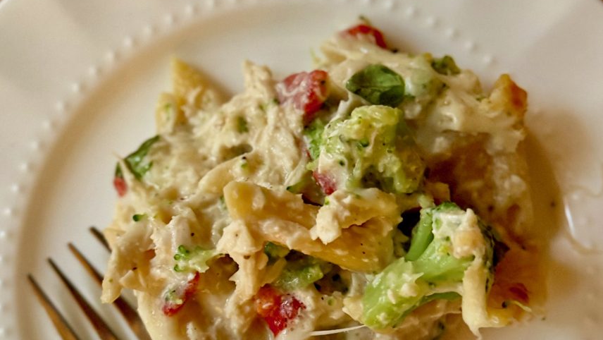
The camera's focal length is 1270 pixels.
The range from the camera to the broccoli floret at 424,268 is 36.6 centimetres.
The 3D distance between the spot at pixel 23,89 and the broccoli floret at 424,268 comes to 14.8 centimetres.
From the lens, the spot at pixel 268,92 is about 40.1 centimetres away.
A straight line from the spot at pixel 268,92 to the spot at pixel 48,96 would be 7.5 centimetres long.
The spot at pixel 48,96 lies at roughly 42.0 centimetres from the camera.
